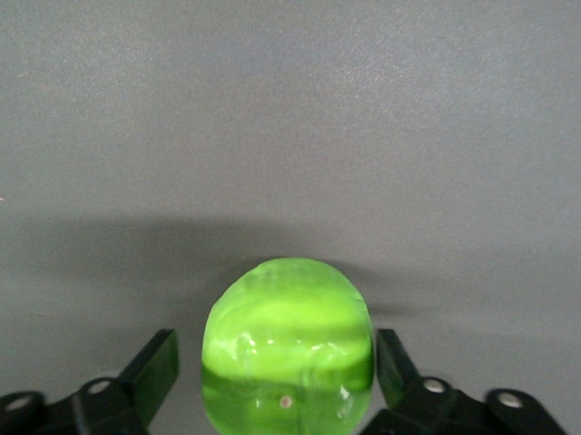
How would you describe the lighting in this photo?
The lighting is soft and somewhat dim, with a broad shadow across the grey surface and a few bright reflections.
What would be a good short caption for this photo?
A shiny green apple-like object sits between two black gripper fingers against a plain grey surface.
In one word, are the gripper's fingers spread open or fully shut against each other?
Open
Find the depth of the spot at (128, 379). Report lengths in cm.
11.6
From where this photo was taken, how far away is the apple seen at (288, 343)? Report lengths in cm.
12.0
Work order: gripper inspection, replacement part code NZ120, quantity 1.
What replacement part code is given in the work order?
NZ120
